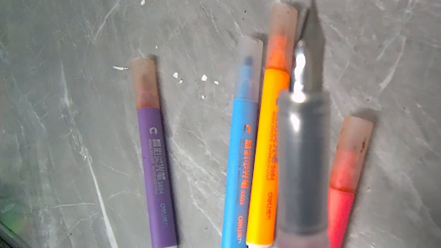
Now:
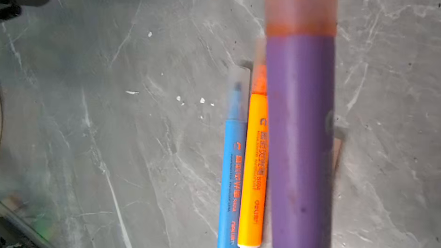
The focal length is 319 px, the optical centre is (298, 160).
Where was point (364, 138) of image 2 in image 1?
[401, 123]
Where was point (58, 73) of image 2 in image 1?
[33, 46]
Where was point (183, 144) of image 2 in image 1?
[180, 127]
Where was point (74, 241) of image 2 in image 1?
[48, 236]
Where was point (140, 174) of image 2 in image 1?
[128, 161]
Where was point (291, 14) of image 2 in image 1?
moved
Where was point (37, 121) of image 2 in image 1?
[8, 99]
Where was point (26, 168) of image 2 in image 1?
out of view
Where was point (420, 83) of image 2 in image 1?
out of view
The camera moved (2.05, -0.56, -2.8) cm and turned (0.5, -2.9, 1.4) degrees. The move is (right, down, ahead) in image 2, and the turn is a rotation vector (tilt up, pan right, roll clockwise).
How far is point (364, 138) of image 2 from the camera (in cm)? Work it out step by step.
Match in image 1: (401, 123)
Lens distortion: small
Corrected for the turn = (401, 123) rotated by (-0.5, 2.9, -1.4) degrees = (418, 122)
Disparity in x = 418 - 364 = 54 px
Pixels from centre = 418 - 298 = 120 px
Depth = (focal length * move right - pixels from centre * move ahead) / disparity = (319 * 2.05 - 120 * (-2.8)) / 54 = (653.95 - (-336)) / 54 = 989.95 / 54 = 18.3 cm
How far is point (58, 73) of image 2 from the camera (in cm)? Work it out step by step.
Match in image 1: (33, 46)
Lens distortion: small, but non-square pixels can throw off triangulation
Estimated depth ≈ 35.9 cm
